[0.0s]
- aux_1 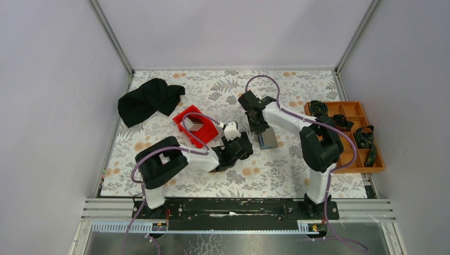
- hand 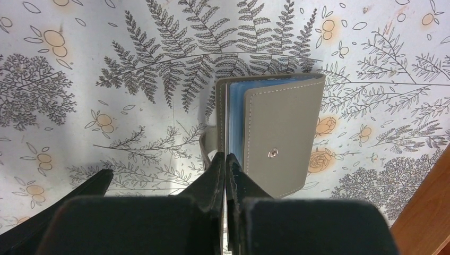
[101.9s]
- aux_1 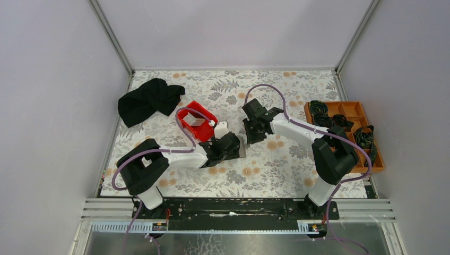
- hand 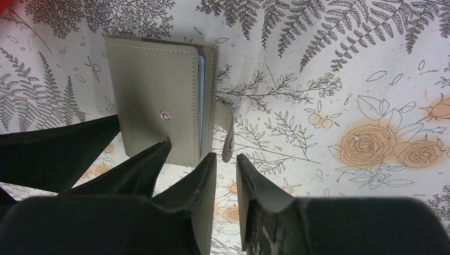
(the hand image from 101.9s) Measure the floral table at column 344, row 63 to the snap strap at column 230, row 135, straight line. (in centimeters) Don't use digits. Ten centimetres.
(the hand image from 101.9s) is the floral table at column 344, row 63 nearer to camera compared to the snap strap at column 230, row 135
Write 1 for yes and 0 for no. 1
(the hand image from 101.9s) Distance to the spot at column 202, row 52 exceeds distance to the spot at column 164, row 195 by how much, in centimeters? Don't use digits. Seven centimetres.
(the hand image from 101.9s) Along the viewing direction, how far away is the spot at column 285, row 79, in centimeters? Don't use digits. Seventeen centimetres.
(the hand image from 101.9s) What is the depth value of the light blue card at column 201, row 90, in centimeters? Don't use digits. Sixteen centimetres.
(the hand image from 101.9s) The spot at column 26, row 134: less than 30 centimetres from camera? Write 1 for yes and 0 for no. 1
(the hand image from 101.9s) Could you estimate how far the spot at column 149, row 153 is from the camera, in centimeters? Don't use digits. Seventeen centimetres.
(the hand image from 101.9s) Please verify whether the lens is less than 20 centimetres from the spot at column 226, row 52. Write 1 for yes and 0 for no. 1
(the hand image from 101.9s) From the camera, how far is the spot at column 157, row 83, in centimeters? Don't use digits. Sixteen centimetres.
